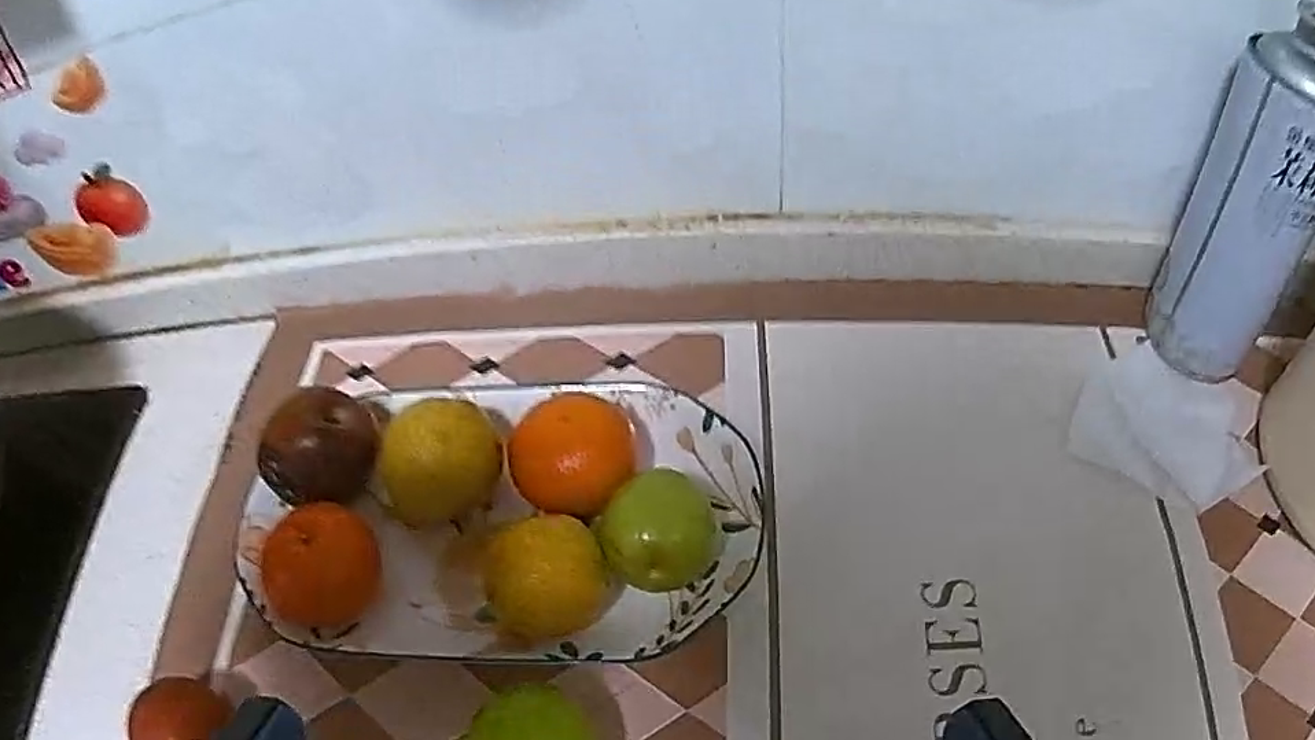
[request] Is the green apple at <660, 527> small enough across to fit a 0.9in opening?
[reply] No.
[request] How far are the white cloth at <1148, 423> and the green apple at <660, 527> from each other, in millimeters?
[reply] Straight line: 293mm.
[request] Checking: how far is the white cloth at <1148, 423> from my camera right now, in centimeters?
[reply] Somewhere near 41.8cm.
